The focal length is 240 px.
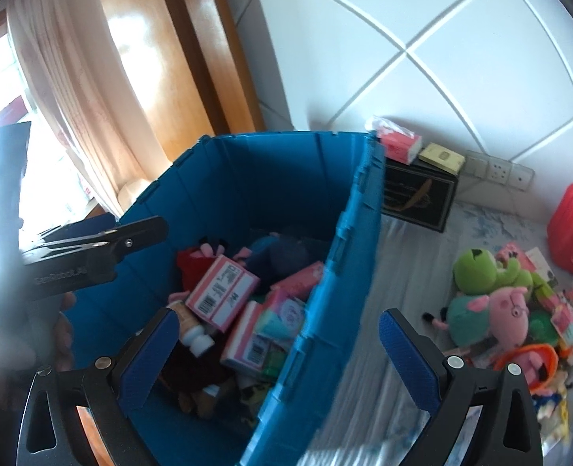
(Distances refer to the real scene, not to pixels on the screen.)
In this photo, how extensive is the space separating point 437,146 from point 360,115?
0.617ft

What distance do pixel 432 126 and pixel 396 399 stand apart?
54.8 cm

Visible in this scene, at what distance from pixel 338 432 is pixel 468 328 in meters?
0.290

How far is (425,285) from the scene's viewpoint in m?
0.431

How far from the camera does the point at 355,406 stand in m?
0.332

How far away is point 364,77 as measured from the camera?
415 millimetres

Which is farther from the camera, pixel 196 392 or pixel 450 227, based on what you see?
pixel 450 227

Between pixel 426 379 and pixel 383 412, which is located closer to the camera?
pixel 426 379

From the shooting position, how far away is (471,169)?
1.449 ft

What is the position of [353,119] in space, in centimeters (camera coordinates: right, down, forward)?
(15.3, -25.8, 49.5)

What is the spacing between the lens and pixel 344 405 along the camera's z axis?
1.110 feet

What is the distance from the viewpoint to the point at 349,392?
0.351 metres

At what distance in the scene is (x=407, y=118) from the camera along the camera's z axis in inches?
17.35

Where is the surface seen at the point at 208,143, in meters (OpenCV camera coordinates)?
(-0.138, -0.161, 0.399)

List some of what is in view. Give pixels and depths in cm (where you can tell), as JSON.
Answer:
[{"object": "curtain", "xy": [66, 99]}, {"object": "pink pig plush", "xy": [508, 313]}, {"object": "black box", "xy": [418, 197]}, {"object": "green plush", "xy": [485, 274], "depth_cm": 32.5}, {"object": "pink tissue pack", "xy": [399, 143]}]

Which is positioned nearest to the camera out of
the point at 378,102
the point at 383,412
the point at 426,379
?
the point at 426,379

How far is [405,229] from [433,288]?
0.166 metres

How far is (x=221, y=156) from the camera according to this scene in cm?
42.4
